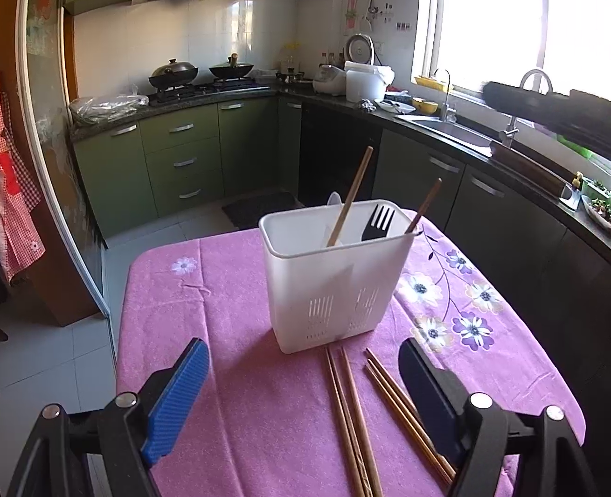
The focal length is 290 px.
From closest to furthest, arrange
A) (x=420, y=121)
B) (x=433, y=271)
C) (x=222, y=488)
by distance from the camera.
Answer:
(x=222, y=488), (x=433, y=271), (x=420, y=121)

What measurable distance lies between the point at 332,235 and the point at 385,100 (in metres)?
1.282

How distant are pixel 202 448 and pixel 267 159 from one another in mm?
1886

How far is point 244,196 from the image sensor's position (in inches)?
80.31

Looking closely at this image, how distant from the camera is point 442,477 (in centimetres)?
20.1

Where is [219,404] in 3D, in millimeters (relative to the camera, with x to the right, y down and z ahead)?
(-93, 168, 268)

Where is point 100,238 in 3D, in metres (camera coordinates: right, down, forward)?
(-1.325, -0.088, 1.511)

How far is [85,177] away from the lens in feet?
4.071

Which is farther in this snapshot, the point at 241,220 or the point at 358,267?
the point at 241,220

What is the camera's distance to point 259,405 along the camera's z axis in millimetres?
272

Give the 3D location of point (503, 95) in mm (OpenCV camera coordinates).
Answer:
(122, -98, 128)

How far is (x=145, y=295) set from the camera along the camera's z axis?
0.383 metres

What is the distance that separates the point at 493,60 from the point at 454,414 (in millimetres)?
1754

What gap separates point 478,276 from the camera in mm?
446

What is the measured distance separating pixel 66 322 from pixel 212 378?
1387 mm

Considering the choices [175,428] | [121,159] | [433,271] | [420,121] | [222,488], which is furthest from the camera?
[121,159]

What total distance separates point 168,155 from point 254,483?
169.5 centimetres

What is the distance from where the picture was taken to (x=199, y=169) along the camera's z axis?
65.89 inches

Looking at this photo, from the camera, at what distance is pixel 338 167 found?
144.4 cm

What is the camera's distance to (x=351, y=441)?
241 mm

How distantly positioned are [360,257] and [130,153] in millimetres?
1611

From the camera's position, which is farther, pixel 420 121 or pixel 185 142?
pixel 185 142

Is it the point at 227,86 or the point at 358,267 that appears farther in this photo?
the point at 227,86
